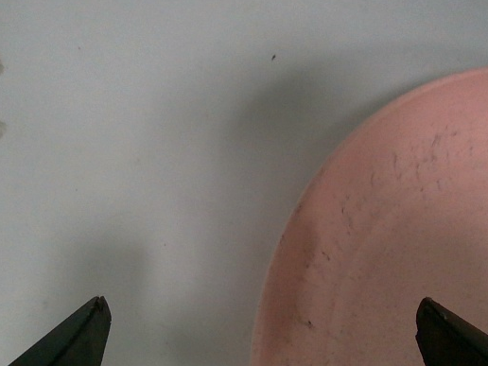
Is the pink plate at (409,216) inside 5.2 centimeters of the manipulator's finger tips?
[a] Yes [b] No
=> [b] No
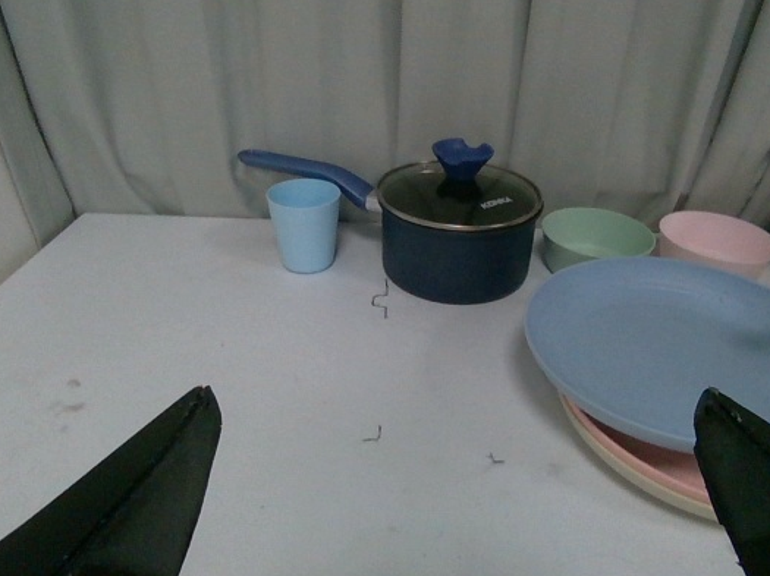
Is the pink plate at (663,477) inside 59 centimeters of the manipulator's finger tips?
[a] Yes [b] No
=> [a] Yes
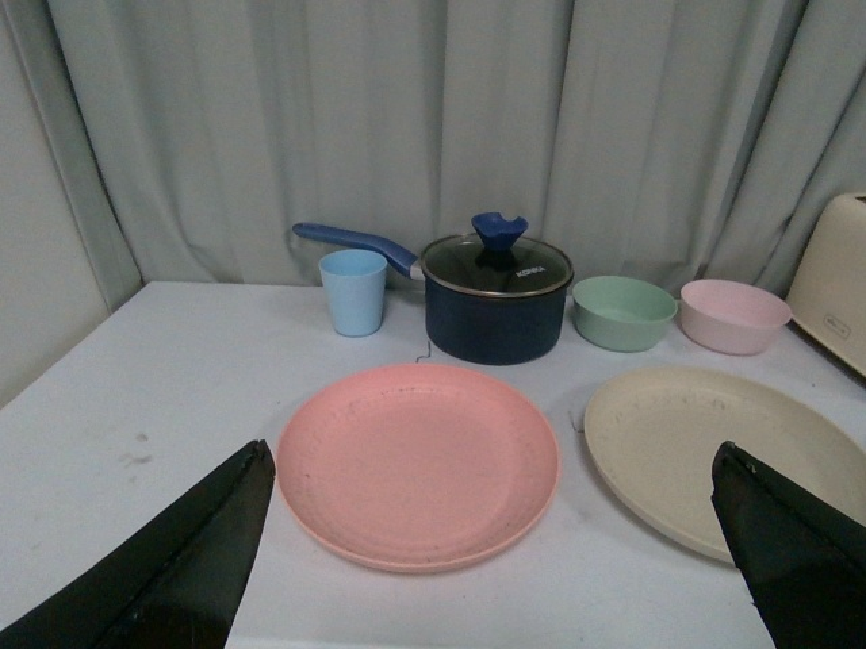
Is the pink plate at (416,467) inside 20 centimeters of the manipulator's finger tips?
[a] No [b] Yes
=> [a] No
